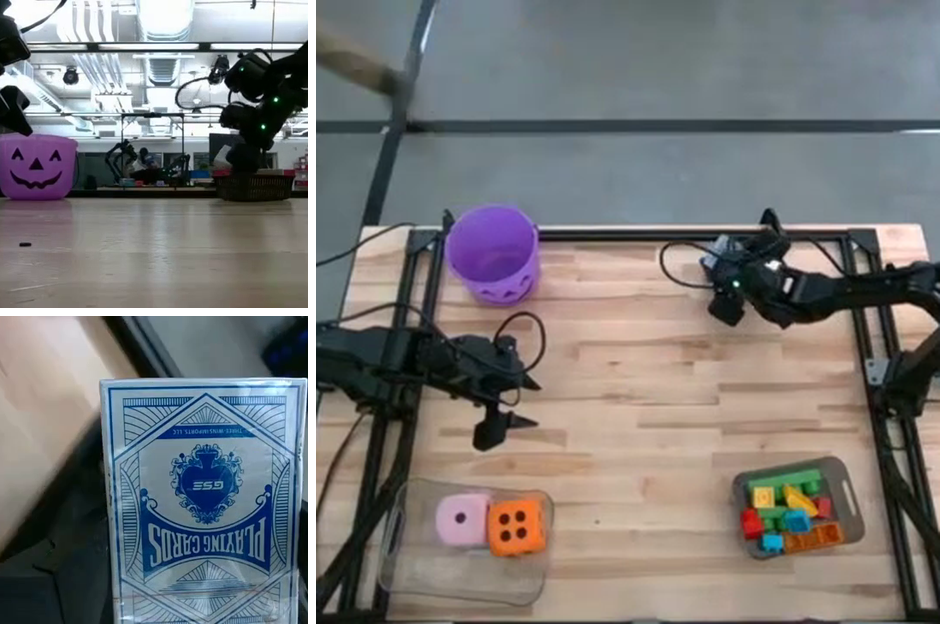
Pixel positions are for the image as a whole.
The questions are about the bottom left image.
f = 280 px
dist the spot at (204, 546) to the white-blue card pack near (203, 495) (inches) = 0.7
the spot at (151, 344)–the spot at (225, 445) distance (inches) = 6.7
d(the spot at (242, 384), the spot at (79, 465)) (inches) = 4.5
range to the spot at (55, 426) (inches) = 6.9
